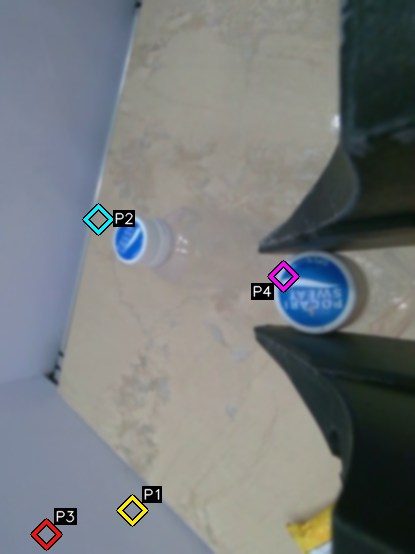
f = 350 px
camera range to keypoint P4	127 millimetres
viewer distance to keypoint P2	566 millimetres
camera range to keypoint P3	410 millimetres
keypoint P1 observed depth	465 millimetres
